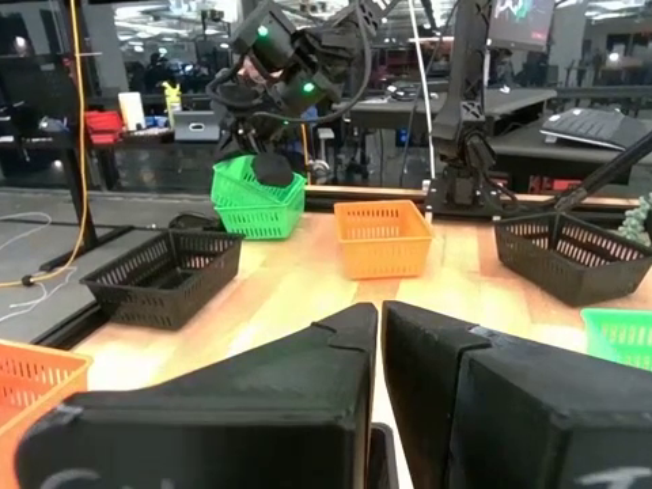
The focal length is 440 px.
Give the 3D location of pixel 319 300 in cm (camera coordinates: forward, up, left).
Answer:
(49.0, -6.3, 0.6)

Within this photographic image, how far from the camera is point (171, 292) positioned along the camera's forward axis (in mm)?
417

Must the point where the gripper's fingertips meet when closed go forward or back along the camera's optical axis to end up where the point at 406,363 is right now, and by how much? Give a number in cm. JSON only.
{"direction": "back", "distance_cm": 2.6}

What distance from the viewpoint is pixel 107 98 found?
95.93 inches

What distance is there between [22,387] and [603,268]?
0.53m

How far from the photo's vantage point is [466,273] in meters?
0.54

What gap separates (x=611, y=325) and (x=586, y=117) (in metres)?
0.89

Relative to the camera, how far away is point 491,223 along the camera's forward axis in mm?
707

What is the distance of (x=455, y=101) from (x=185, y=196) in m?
3.20

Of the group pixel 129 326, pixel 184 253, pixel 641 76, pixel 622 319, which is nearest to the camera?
pixel 622 319

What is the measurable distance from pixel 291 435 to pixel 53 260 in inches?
119.21

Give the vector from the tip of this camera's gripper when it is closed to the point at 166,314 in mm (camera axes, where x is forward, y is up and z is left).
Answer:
(318, -48, 167)

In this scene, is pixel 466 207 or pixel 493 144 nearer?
pixel 466 207

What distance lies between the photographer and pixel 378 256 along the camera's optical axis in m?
0.52

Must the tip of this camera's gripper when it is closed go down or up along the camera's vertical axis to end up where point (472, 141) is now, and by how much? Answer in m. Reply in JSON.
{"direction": "up", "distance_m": 0.181}

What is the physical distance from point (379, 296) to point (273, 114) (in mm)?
275

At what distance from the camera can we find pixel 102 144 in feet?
7.13

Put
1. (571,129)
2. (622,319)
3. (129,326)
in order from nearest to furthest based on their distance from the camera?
1. (622,319)
2. (129,326)
3. (571,129)

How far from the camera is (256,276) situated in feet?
1.81

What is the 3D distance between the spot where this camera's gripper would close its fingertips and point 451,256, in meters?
0.51

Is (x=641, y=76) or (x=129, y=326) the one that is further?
(x=641, y=76)

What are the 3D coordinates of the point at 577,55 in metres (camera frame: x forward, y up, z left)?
(2.807, 1.236, -1.644)

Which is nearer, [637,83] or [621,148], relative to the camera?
[621,148]

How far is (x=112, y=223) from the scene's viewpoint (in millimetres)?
3116

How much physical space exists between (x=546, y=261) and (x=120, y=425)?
52.0 cm

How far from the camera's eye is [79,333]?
0.42 m

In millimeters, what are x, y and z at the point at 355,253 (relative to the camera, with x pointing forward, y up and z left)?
(522, -11, -35)
